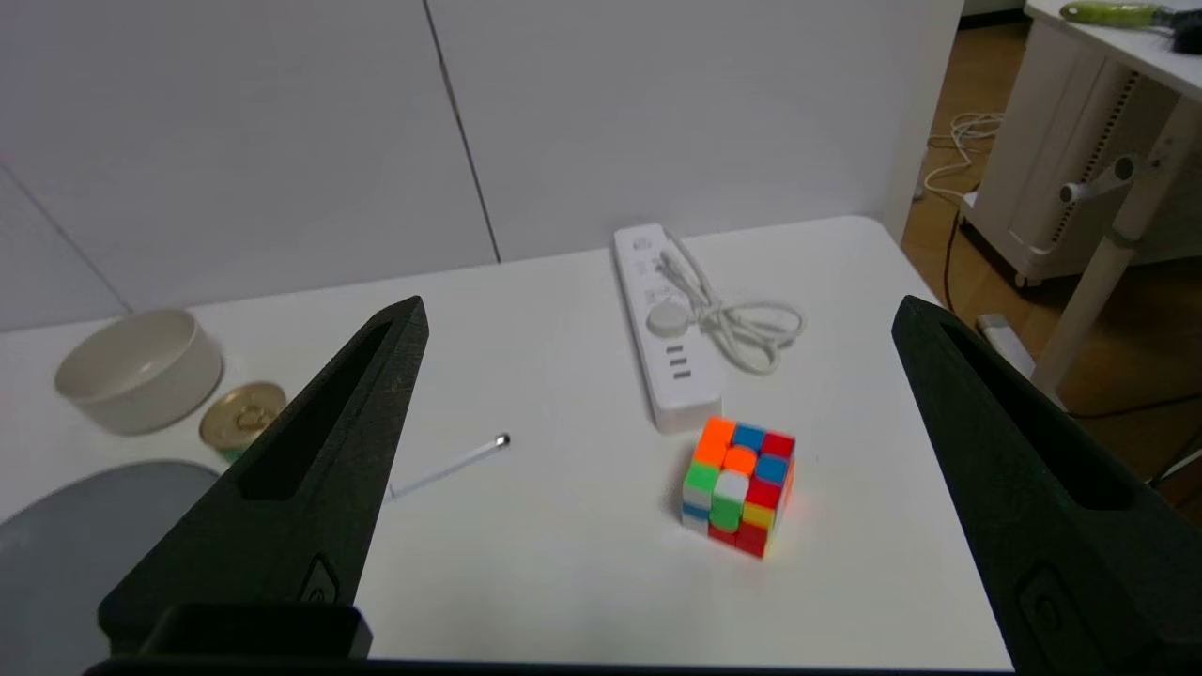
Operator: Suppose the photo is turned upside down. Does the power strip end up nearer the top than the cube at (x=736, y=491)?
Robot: no
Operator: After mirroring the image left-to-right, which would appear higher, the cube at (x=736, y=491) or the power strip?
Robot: the power strip
